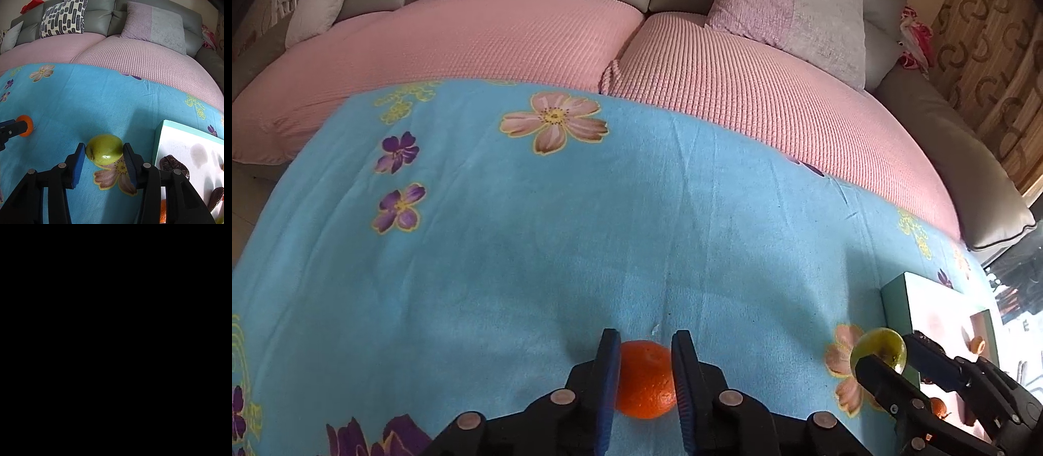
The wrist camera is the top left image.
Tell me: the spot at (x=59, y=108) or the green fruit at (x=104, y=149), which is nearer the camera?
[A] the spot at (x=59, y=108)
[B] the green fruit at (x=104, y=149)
B
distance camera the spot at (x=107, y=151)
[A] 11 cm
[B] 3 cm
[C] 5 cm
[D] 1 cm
A
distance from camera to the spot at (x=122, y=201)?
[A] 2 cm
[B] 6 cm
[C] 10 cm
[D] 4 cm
C
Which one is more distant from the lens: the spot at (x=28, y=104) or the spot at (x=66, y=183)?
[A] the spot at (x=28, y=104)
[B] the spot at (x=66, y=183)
A
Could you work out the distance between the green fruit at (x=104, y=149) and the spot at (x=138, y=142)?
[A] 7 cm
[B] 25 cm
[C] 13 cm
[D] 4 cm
A
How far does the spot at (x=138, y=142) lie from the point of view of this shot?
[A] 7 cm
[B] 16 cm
B
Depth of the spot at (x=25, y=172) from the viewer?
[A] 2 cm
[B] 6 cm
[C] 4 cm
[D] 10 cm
D
